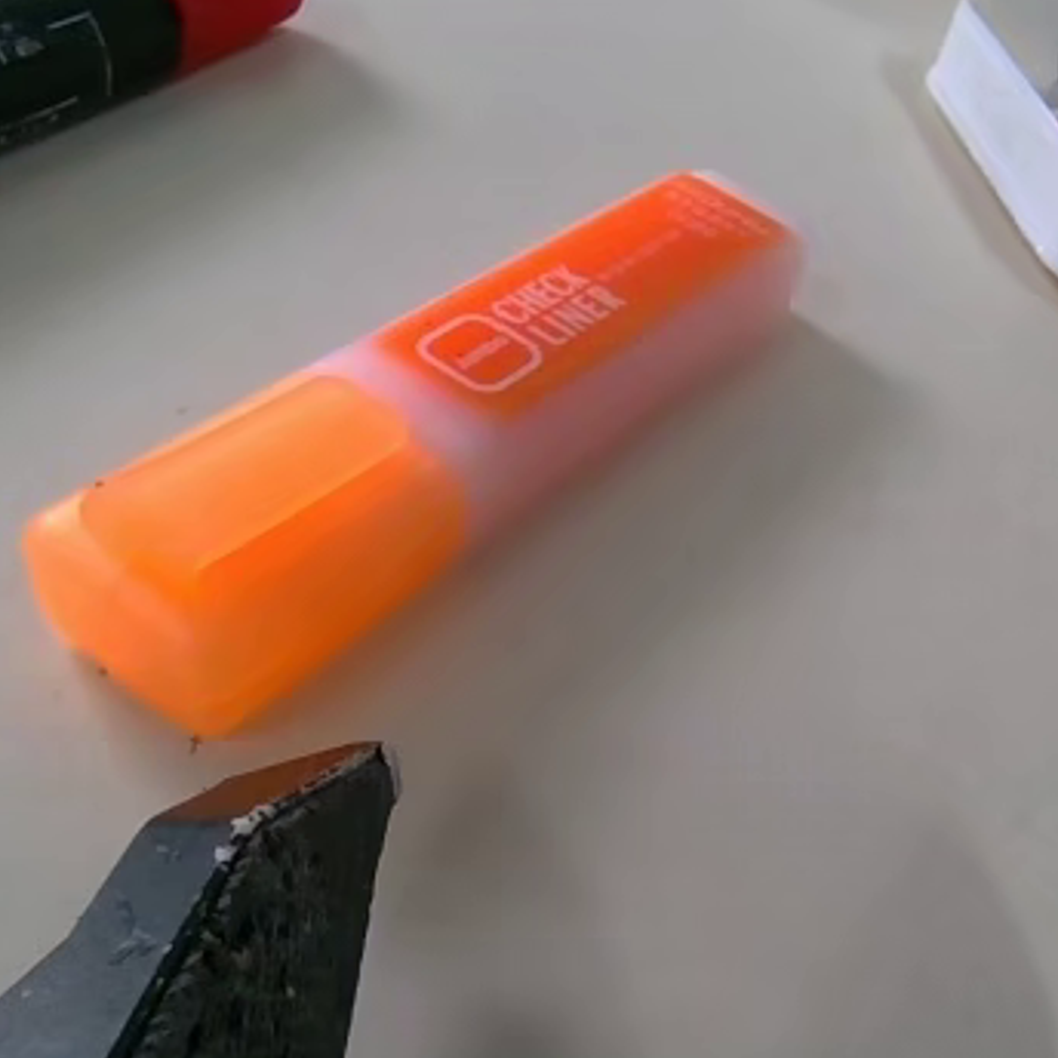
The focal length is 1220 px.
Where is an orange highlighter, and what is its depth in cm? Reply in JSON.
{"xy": [210, 570], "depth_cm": 10.7}
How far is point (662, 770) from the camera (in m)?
0.12
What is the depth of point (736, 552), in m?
0.14
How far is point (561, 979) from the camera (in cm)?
10.6
